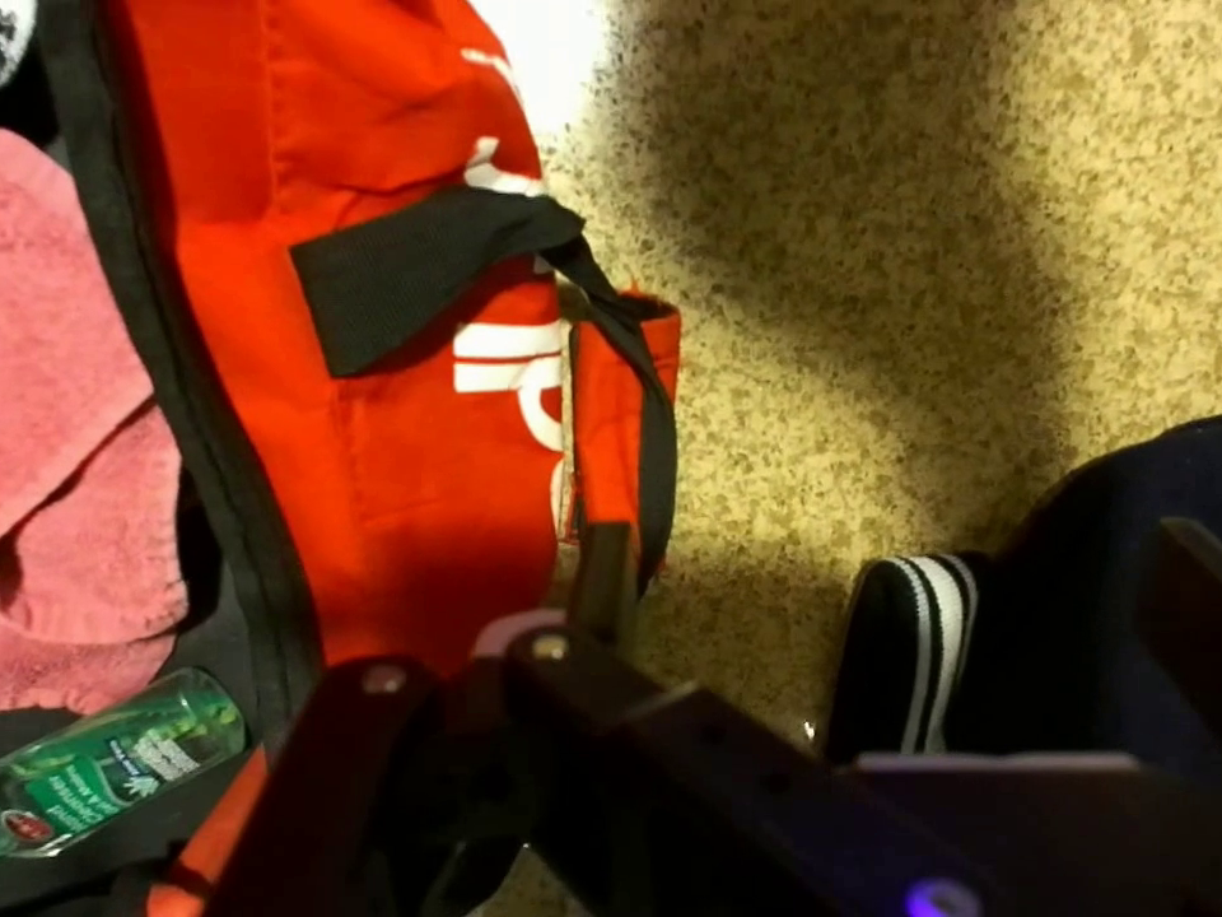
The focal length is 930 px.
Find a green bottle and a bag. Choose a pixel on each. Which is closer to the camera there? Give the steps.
Green bottle: at (52, 791), depth: about 32.3 cm
Bag: at (335, 233), depth: about 23.9 cm
Comparison: 23.9 < 32.3
Answer: bag
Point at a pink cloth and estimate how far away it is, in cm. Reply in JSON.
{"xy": [41, 590], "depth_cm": 29.2}
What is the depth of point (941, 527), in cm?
40.0
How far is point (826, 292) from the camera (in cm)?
37.1
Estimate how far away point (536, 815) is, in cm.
11.5
